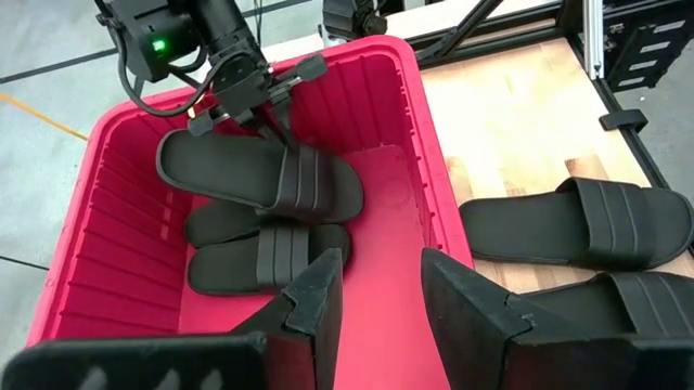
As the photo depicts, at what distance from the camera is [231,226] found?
559 mm

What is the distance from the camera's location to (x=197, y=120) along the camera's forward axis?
1.334ft

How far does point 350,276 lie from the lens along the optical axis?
1.703ft

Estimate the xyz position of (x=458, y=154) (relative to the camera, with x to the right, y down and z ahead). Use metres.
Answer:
(0.178, -0.074, 0.578)

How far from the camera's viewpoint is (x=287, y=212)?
46.3cm

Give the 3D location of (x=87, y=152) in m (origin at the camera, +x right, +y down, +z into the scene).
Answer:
(-0.349, -0.062, 0.461)

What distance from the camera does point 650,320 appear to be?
1.168ft

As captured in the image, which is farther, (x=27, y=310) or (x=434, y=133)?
(x=27, y=310)

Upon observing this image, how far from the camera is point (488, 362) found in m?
0.066

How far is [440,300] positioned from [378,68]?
410 millimetres

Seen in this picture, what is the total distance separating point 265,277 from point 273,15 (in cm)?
230.4

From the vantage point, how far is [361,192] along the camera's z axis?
1.802ft

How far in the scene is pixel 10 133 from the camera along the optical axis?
229.5 cm

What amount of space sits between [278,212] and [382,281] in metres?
0.178

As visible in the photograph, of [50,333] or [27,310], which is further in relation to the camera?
[27,310]

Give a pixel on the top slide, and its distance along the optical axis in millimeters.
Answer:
[227, 172], 436 millimeters

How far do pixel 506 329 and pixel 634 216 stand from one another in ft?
1.589

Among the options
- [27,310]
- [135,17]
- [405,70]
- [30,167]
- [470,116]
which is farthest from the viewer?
[30,167]
